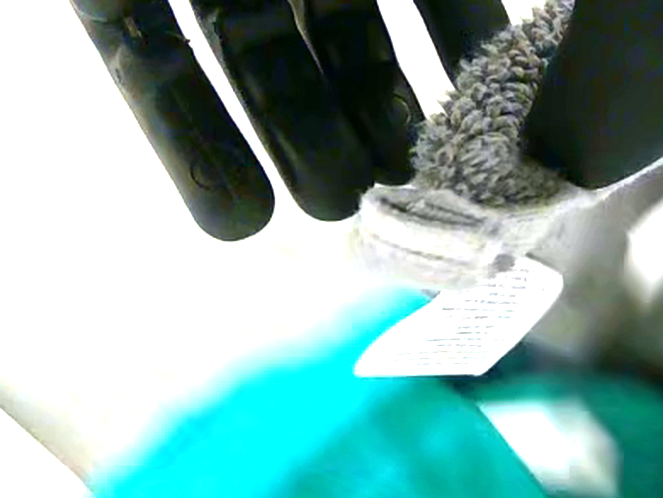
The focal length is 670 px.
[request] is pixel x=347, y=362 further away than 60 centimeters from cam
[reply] No.
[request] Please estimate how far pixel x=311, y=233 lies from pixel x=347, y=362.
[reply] My estimate is 33.8 centimeters.
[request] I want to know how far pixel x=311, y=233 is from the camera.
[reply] Looks like 59.4 centimeters.
